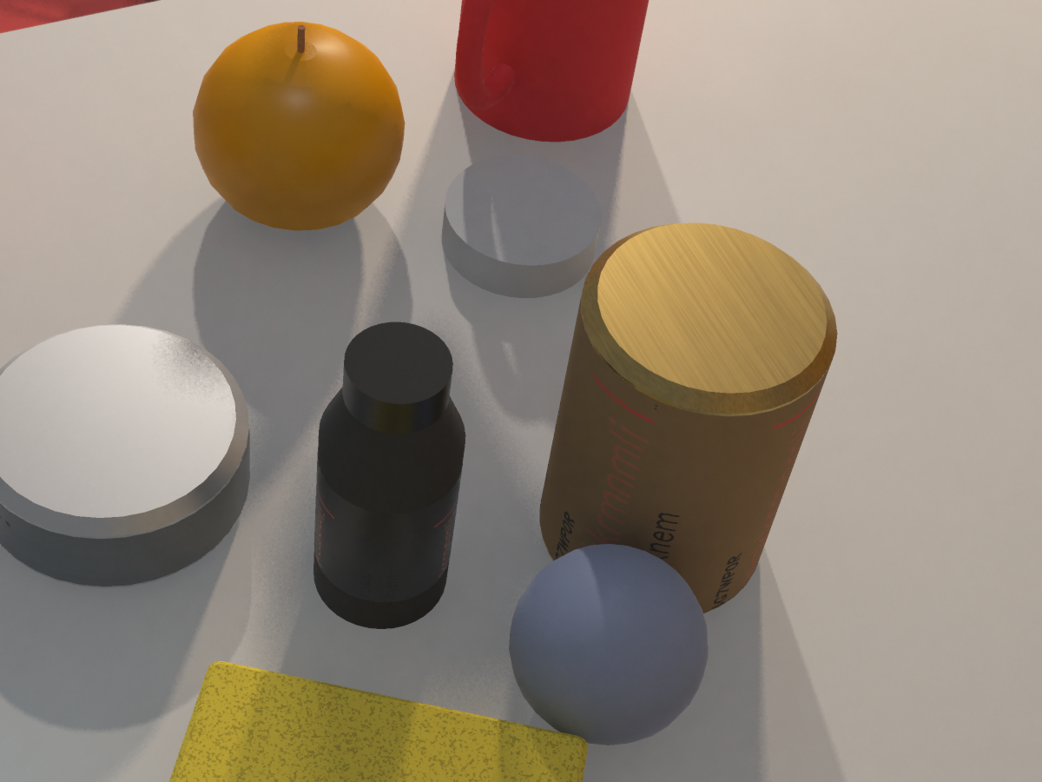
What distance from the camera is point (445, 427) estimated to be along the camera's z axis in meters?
0.502

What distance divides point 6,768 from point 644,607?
18.8 centimetres

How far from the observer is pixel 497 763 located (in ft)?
1.638

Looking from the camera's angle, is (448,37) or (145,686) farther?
(448,37)

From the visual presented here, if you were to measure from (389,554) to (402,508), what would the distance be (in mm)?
22

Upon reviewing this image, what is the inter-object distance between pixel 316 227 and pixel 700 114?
0.180 m

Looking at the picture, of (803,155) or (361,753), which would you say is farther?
(803,155)

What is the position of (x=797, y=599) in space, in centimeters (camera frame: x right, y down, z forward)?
(9.0, 6.7, 57.9)

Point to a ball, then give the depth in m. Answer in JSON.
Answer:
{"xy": [609, 644], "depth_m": 0.496}

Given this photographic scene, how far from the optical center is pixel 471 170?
0.668 meters

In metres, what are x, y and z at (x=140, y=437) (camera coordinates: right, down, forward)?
(-0.117, 0.014, 0.548)

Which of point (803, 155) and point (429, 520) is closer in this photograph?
point (429, 520)

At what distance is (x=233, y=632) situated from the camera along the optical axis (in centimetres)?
54.7

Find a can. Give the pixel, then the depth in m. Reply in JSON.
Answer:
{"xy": [119, 455], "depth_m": 0.542}

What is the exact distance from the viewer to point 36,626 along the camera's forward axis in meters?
0.541

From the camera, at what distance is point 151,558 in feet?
1.776

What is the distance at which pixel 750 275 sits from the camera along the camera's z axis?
51.6cm

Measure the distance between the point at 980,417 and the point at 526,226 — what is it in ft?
0.582

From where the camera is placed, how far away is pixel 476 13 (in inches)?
24.82
